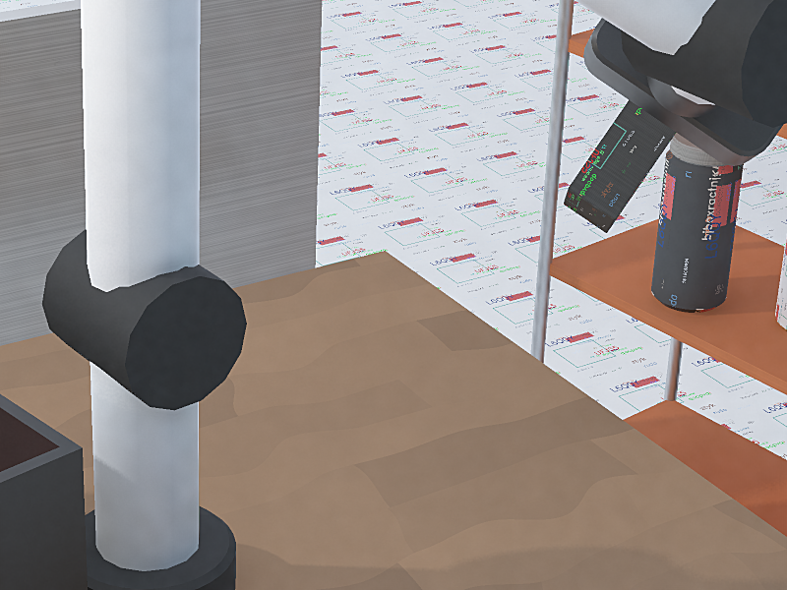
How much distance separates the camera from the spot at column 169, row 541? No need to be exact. Somewhere near 47 inches.
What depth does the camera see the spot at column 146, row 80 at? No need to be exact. Maybe 41 inches.
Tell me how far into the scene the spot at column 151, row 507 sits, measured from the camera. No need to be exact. Close to 46 inches.
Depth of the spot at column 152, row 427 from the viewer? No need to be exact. The depth is 45 inches.
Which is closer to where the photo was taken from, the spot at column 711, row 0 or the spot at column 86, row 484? The spot at column 711, row 0, I think.
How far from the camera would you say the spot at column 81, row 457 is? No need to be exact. I'd say 42 inches.
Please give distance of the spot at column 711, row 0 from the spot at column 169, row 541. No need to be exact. It's about 17 inches.
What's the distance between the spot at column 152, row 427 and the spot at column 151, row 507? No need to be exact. approx 2 inches
